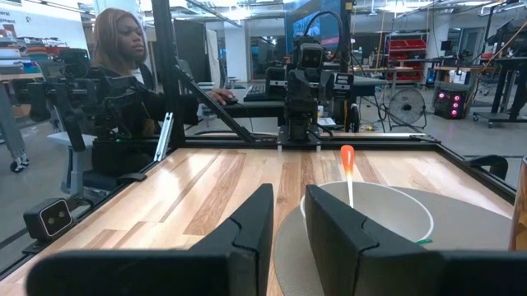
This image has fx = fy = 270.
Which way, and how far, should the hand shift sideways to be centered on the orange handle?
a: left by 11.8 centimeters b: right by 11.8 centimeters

b

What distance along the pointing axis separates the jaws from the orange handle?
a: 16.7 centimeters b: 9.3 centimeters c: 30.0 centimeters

c

